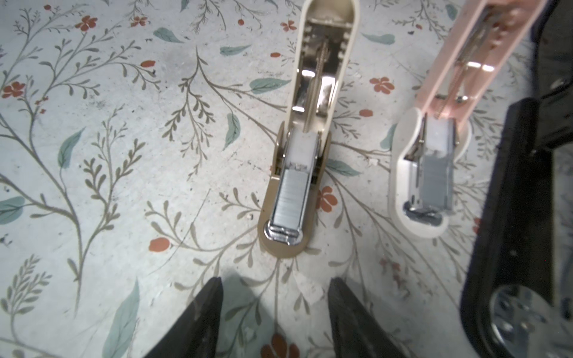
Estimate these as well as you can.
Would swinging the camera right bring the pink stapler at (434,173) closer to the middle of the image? yes
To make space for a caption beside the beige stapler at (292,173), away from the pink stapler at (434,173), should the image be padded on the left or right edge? left
